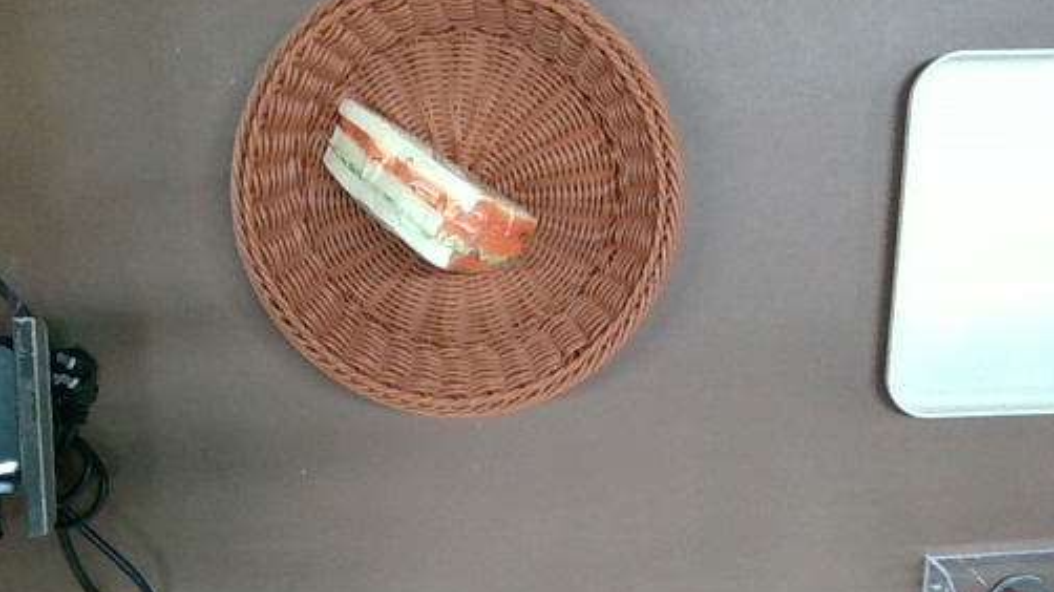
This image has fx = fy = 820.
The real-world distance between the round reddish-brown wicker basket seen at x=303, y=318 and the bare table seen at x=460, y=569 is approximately 23.8cm.
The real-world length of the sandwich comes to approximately 14.4cm.
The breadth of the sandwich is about 5.8cm.
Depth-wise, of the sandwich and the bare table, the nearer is the sandwich.
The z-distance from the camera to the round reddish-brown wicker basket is 55.9cm.
